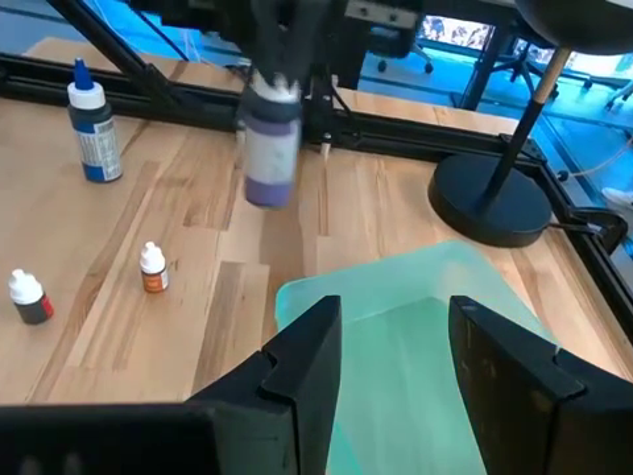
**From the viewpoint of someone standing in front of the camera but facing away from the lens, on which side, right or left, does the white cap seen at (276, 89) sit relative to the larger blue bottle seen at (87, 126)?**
right

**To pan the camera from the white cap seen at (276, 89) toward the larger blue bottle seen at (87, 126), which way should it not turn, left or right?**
right

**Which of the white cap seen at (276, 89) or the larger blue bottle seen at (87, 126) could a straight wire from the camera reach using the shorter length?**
the white cap

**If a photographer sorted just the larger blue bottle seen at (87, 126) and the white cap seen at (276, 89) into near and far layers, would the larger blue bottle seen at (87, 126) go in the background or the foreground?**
the background

